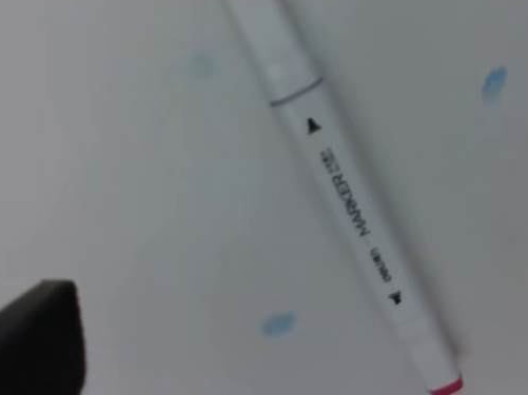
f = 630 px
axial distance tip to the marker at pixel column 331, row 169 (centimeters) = 7.9
